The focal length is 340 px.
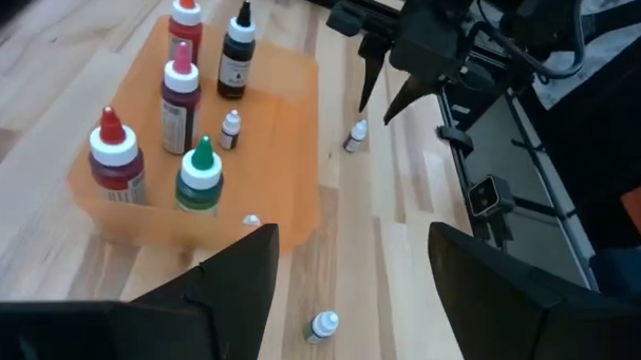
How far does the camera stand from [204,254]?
0.306 metres

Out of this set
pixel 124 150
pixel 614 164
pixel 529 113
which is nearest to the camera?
pixel 124 150

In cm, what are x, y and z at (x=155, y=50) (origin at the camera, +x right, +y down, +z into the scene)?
(-18.1, -14.3, 37.7)

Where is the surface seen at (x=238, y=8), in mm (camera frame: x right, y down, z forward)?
(-137, -284, 568)

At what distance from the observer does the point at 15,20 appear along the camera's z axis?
393 millimetres

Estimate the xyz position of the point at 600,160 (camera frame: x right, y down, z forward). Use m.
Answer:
(1.655, -0.112, 1.979)

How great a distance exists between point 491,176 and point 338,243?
22.4 cm

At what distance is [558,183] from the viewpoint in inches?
86.10

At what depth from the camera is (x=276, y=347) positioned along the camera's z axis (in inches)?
10.99

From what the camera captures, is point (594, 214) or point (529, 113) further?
point (529, 113)

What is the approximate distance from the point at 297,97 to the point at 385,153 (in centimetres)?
14.4

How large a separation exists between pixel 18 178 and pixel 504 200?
1.633 ft

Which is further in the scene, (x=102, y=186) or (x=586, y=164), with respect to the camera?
(x=586, y=164)

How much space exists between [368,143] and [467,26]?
0.201m

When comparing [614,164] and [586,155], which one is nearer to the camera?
[614,164]

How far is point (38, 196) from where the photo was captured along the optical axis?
288mm

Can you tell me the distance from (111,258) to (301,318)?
166mm

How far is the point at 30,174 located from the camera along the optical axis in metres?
0.296

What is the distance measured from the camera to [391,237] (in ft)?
1.276

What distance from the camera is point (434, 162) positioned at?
0.499 metres

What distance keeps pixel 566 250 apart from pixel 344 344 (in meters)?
2.099

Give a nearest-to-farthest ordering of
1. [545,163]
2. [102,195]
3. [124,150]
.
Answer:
[124,150] < [102,195] < [545,163]

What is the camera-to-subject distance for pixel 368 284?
34.2cm
